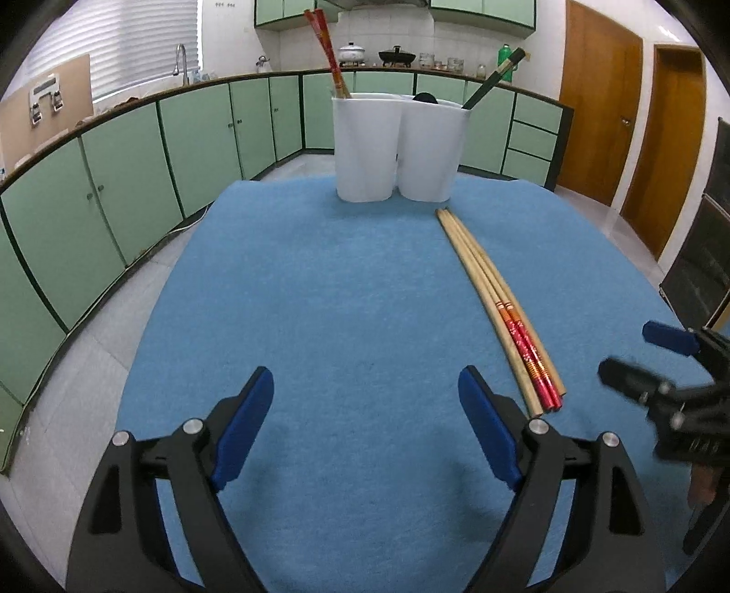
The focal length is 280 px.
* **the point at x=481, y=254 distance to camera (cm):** 23.5
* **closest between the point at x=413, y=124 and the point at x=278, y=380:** point at x=278, y=380
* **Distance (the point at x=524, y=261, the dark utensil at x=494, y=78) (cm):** 19.3
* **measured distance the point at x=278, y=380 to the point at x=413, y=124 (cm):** 26.5
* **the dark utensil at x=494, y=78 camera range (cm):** 19.4
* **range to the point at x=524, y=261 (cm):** 24.0
